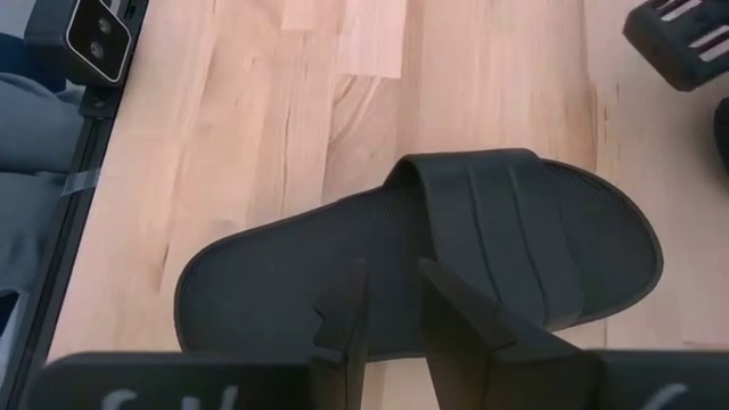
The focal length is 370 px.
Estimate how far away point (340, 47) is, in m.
0.273
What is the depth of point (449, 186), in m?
0.177
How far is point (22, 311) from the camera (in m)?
0.225
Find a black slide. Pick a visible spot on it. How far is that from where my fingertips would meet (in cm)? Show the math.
Where the fingertips would meet: pixel (397, 269), depth ≈ 10.9 cm
Black slide: pixel (517, 220), depth ≈ 18.3 cm
Ahead = object depth - fingertip depth = 18.3 - 10.9 = 7.4 cm
Right of the fingertips ≈ 6.7 cm
Down from the fingertips ≈ -1.2 cm
Straight-line distance = √(ahead² + right² + down²) = √(7.4² + 6.7² + (-1.2)²) = 10.1 cm
